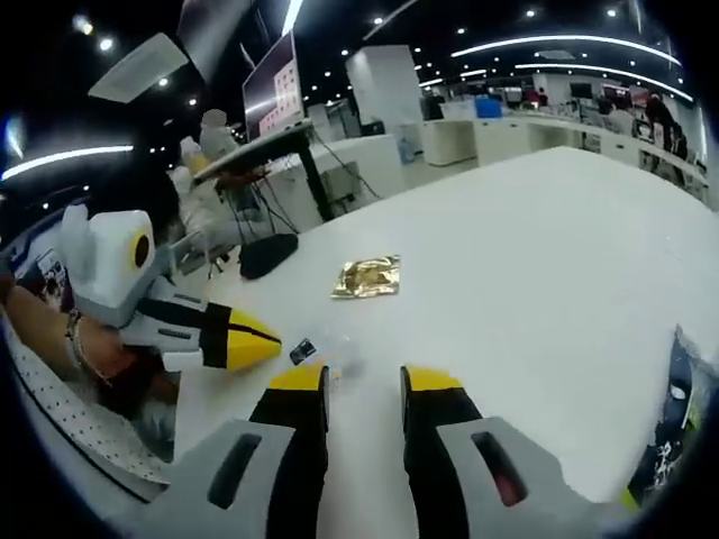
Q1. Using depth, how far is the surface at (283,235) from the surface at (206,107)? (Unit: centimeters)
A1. Best guess: 518.7 cm.

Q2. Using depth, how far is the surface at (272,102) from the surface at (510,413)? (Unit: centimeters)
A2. Best guess: 67.6 cm.

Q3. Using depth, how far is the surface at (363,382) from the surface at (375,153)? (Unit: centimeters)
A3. Best guess: 192.4 cm.

